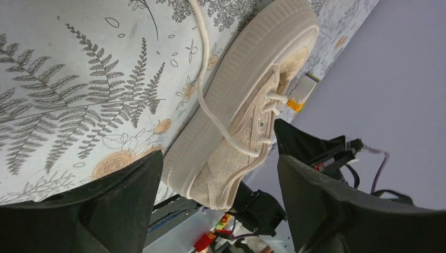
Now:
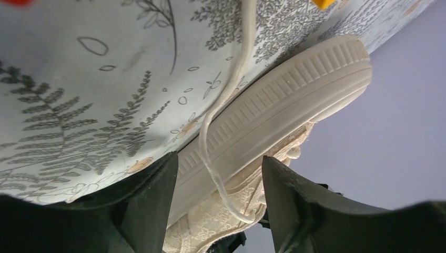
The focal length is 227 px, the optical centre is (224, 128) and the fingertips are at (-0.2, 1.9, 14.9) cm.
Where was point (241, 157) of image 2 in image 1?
[233, 105]
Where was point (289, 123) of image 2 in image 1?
[259, 68]
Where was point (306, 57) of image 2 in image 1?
[258, 19]
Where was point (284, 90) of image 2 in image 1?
[249, 47]
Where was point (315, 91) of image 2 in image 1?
[270, 40]
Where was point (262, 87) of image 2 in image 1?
[233, 49]
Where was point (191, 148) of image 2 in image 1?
[198, 114]
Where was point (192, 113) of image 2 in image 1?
[186, 76]
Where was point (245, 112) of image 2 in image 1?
[227, 71]
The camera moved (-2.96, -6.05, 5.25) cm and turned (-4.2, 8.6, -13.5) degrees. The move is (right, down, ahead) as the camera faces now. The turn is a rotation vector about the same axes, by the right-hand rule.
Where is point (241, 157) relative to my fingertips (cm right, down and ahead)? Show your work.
Same point in image 1: (233, 105)
Lens distortion: small
Corrected for the turn = (233, 105) rotated by (4.2, -8.6, 13.5) degrees = (206, 87)
Disparity in y = 87 − 157 = -70 px
Pixels from centre = 87 − 128 = -41 px
Depth = (focal length × move down − pixels from centre × move ahead) / disparity = (227 × (-6.05) − (-41) × 5.25) / (-70) = (-1373.35 − (-215.25)) / (-70) = -1158.1 / (-70) = 16.5 cm
Right of the camera = (x − centre x) × depth / focal length = (241 − 224) × 16.5 / 227 = 1.2 cm
Down from the camera = (y − centre y) × depth / focal length = (157 − 128) × 16.5 / 227 = 2.1 cm
Offset = (right, down, depth) − fingertips = (1.2, 2.1, 16.5) − (-0.2, 1.9, 14.9) = (1.4, 0.2, 1.6) cm
Between the fingers? maybe
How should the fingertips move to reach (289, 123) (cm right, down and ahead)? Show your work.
Same point in image 1: (259, 68)
Lens distortion: small
Corrected for the turn = (259, 68) rotated by (4.2, -8.6, 13.5) degrees = (240, 57)
Disparity in y = 57 − 123 = -66 px
Pixels from centre = 57 − 128 = -71 px
Depth = (focal length × move down − pixels from centre × move ahead) / disparity = (227 × (-6.05) − (-71) × 5.25) / (-66) = (-1373.35 − (-372.75)) / (-66) = -1000.6 / (-66) = 15.2 cm
Right of the camera = (x − centre x) × depth / focal length = (289 − 224) × 15.2 / 227 = 4.4 cm
Down from the camera = (y − centre y) × depth / focal length = (123 − 128) × 15.2 / 227 = -0.3 cm
Offset = (right, down, depth) − fingertips = (4.4, -0.3, 15.2) − (-0.2, 1.9, 14.9) = (4.6, -2.2, 0.3) cm
Between the fingers? no
